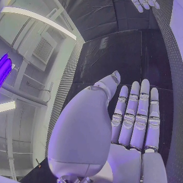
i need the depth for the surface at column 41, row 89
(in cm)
Looks like 177.2 cm.
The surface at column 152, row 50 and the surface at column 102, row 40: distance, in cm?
About 73.1 cm.
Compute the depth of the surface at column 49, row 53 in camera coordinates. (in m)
Close to 1.677 m.
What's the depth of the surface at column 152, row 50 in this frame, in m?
Roughly 0.566 m.
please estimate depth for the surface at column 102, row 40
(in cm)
102.1 cm.
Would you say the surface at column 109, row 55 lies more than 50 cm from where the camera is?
Yes
